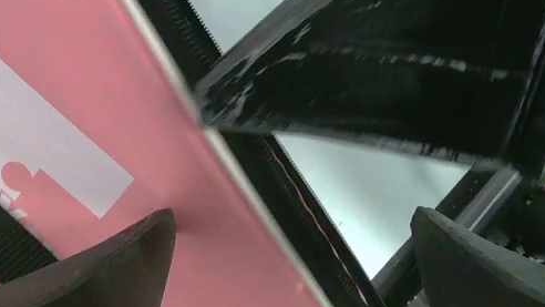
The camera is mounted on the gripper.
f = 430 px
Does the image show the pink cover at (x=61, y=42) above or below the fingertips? above
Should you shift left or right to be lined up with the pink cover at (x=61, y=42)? left
